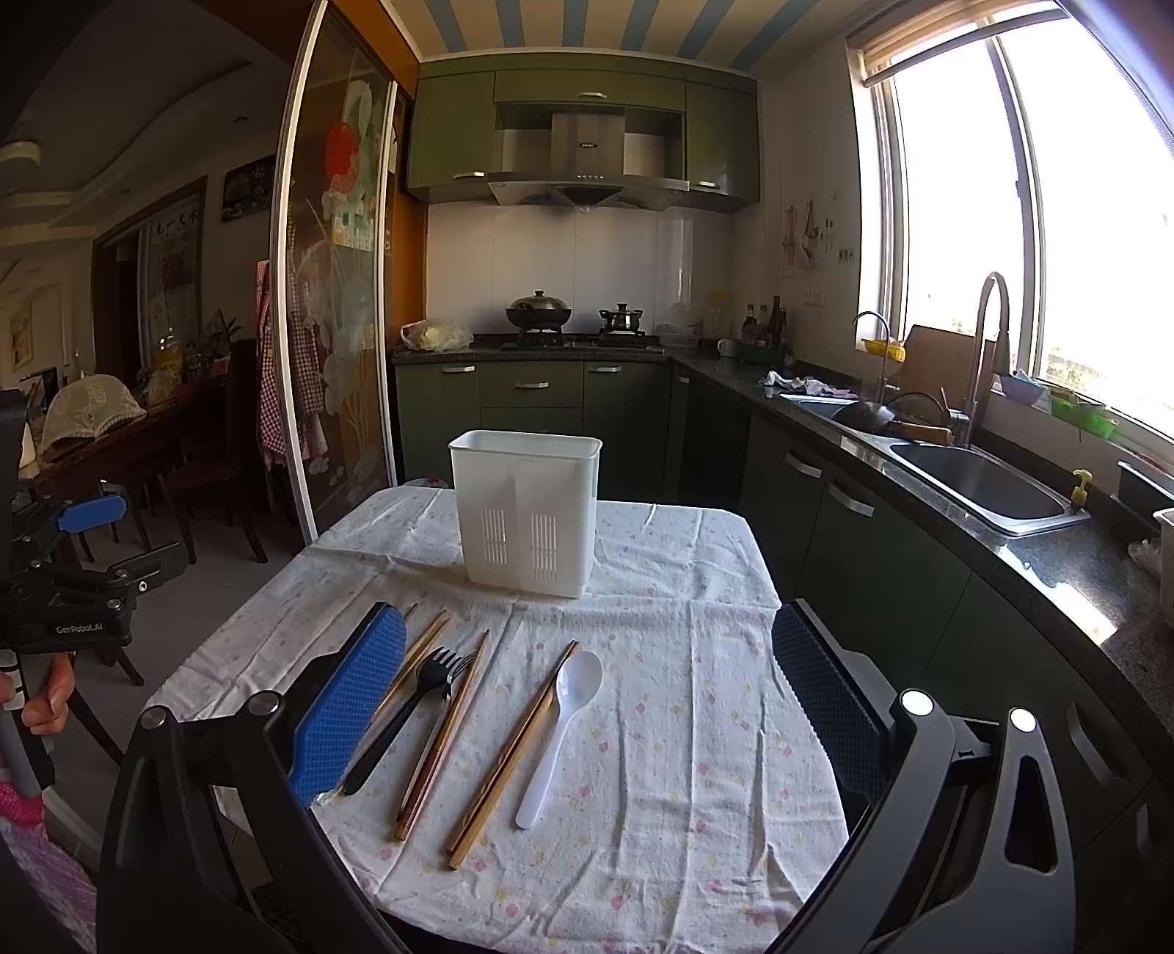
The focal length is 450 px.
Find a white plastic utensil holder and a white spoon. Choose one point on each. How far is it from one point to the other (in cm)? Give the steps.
White plastic utensil holder: at (524, 510), depth ≈ 43.1 cm
White spoon: at (561, 726), depth ≈ 30.3 cm
Difference in the image plane ≈ 16.1 cm
Depth difference = 43.1 - 30.3 = 12.8 cm
Distance = sqrt(difference in the image plane^2 + depth difference^2) = sqrt(16.1^2 + 12.8^2) = 20.6 cm
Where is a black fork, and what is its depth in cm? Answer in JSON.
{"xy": [400, 719], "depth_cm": 29.8}
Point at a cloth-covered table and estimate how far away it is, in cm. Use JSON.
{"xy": [660, 734], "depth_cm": 30.2}
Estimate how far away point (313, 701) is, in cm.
6.9
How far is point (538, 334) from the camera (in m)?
2.127
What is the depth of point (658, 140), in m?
1.980
